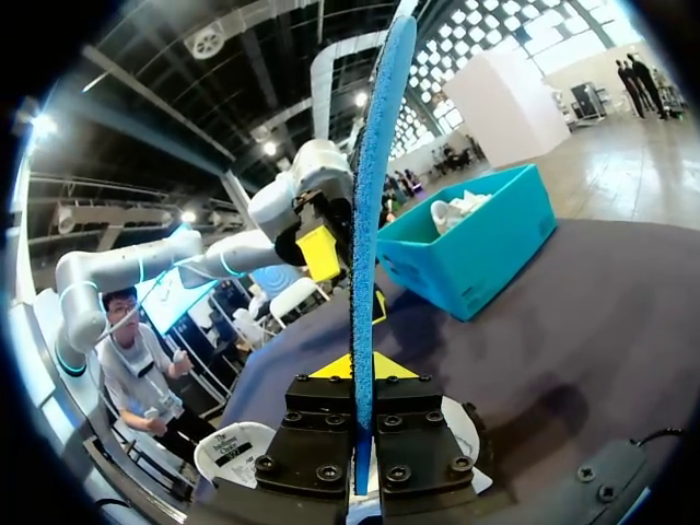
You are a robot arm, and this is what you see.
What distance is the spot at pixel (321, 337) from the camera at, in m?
0.61 m
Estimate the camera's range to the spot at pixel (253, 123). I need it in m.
4.79 m
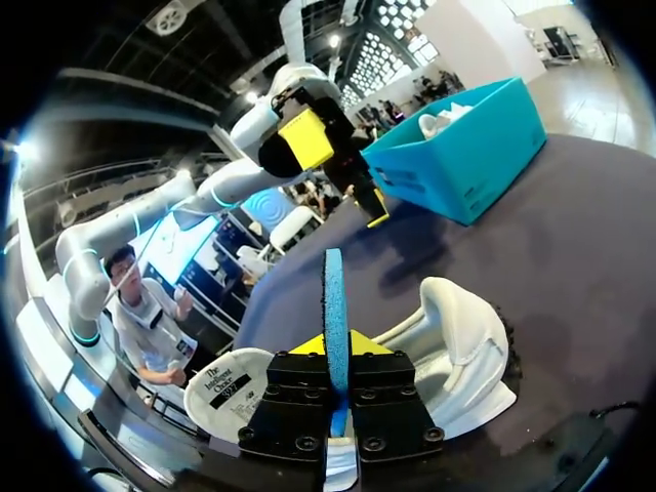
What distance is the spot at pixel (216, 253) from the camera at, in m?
3.15 m
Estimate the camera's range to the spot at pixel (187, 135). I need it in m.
4.44 m
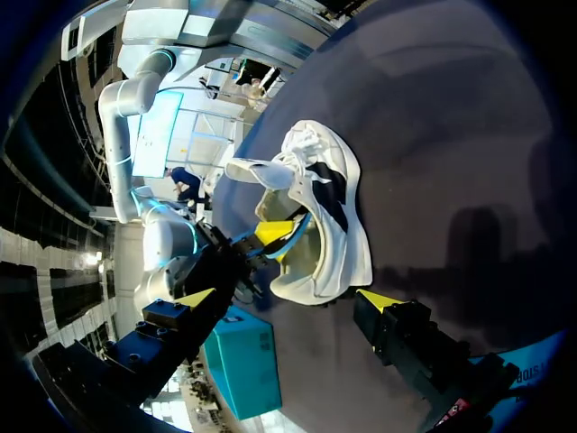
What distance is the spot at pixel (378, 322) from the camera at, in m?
0.07 m
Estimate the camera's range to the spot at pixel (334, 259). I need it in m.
0.20 m
